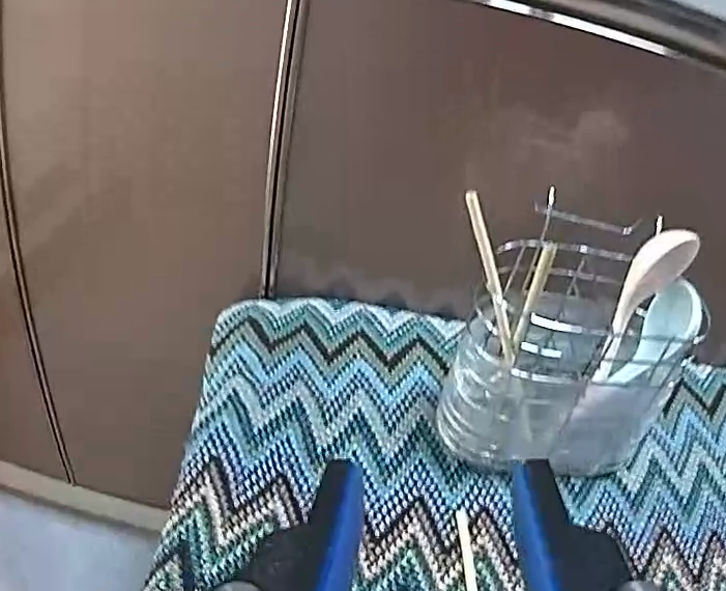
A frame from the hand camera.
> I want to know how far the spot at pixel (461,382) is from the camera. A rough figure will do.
about 38cm
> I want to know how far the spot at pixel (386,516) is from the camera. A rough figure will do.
about 37cm
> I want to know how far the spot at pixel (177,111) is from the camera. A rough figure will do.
about 46cm
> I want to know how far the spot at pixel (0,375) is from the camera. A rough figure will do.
about 66cm
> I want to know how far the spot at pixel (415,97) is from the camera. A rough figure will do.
about 43cm
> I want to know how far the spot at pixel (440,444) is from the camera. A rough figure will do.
about 42cm
